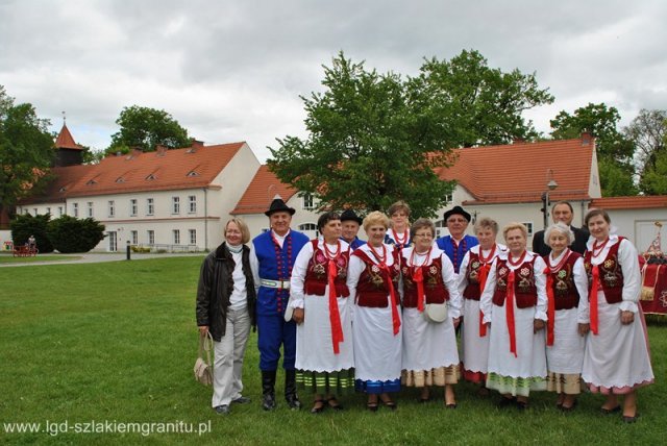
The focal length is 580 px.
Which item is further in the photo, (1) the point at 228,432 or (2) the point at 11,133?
(2) the point at 11,133

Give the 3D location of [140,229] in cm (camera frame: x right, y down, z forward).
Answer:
(-1435, 50, 4328)

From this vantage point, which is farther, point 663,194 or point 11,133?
point 11,133

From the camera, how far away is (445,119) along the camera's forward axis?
19.0m

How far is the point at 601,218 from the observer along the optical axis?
471 cm

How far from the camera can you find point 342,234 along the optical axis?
18.2 feet

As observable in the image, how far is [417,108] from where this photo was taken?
19.4 metres

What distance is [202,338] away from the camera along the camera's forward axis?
5.17 metres

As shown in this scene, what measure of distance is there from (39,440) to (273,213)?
2568 mm

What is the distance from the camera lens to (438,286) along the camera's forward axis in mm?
5027

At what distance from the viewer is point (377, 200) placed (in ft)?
59.2

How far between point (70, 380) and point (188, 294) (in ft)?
26.1

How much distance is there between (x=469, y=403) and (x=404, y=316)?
37.7 inches

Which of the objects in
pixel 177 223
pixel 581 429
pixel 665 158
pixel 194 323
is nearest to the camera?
pixel 581 429

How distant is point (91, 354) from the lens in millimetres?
7277

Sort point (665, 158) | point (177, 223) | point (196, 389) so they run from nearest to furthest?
point (196, 389)
point (665, 158)
point (177, 223)

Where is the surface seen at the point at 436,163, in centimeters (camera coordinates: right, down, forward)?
(347, -203, 1970)

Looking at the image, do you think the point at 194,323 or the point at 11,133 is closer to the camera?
the point at 194,323

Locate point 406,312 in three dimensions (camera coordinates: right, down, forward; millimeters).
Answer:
(644, 782, 5113)

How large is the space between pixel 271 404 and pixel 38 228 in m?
38.0

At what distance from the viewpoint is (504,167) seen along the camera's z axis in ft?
104

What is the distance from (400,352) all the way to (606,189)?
3474 cm

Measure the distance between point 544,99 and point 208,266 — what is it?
4004 centimetres
